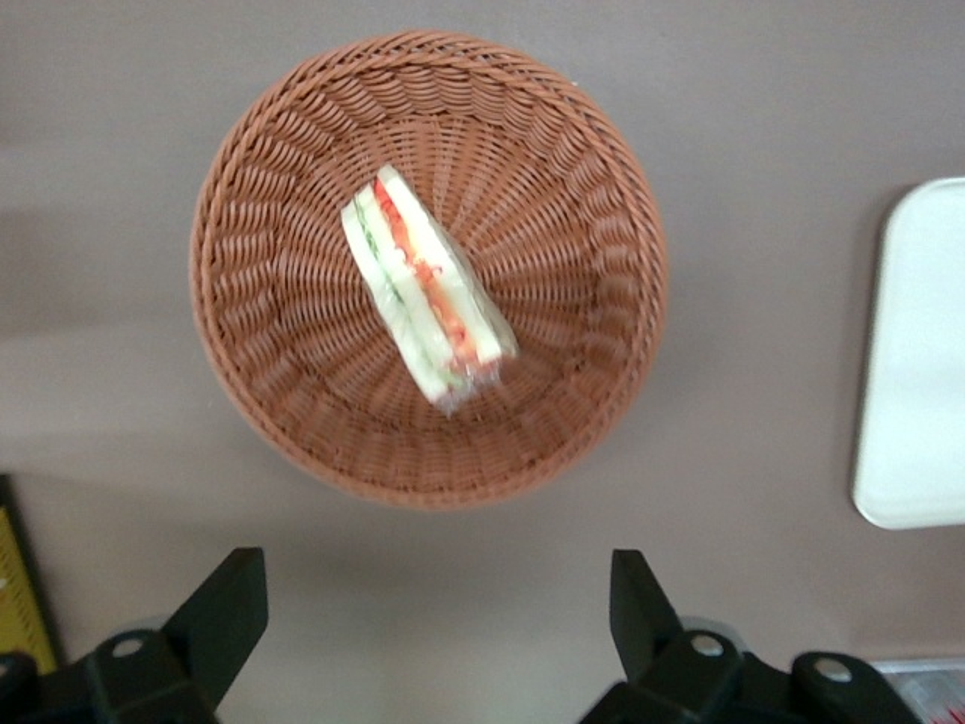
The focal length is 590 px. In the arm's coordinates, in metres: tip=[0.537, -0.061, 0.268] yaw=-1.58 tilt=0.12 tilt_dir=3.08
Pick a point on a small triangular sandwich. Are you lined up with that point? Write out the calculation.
Small triangular sandwich: pixel (425, 288)
Where the gripper would land: (462, 394)
Offset right in the picture ≈ -0.020 m
Offset up in the picture ≈ 0.050 m
Picture right, in the arm's axes = (cos(yaw), sin(yaw)) = (cos(-1.58), sin(-1.58)) = (-0.009, -1.000)
Picture up, in the arm's axes = (-sin(yaw), cos(yaw)) = (1.000, -0.009)
Move = offset right * picture right + offset up * picture up = -0.020 * (-0.009, -1.000) + 0.050 * (1.000, -0.009) = (0.050, 0.020) m
New position = tip + move = (0.537, -0.061) + (0.050, 0.020) = (0.587, -0.041) m
Distance to move = sqrt(0.050^2 + 0.020^2) = 0.054 m
Lined up (within 0.02 m)? 0.054 >= 0.02, so no
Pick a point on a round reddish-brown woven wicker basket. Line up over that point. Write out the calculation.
Round reddish-brown woven wicker basket: pixel (288, 181)
Where the gripper would land: (462, 394)
Offset right in the picture ≈ -0.114 m
Offset up in the picture ≈ 0.108 m
Picture right, in the arm's axes = (cos(yaw), sin(yaw)) = (cos(-1.58), sin(-1.58)) = (-0.009, -1.000)
Picture up, in the arm's axes = (-sin(yaw), cos(yaw)) = (1.000, -0.009)
Move = offset right * picture right + offset up * picture up = -0.114 * (-0.009, -1.000) + 0.108 * (1.000, -0.009) = (0.109, 0.113) m
New position = tip + move = (0.537, -0.061) + (0.109, 0.113) = (0.646, 0.052) m
Distance to move = sqrt(0.109^2 + 0.113^2) = 0.157 m
Lined up before the move (within 0.02 m)? 0.157 >= 0.02, so no
